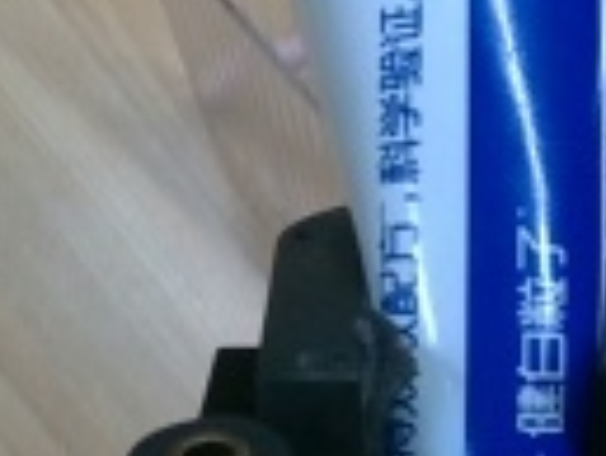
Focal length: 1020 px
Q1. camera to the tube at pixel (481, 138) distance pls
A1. 81 millimetres

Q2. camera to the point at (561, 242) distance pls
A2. 80 millimetres

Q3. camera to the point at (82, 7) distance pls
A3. 327 millimetres

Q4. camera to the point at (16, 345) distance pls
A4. 272 millimetres

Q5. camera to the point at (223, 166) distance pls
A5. 294 millimetres

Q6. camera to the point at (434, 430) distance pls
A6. 81 millimetres

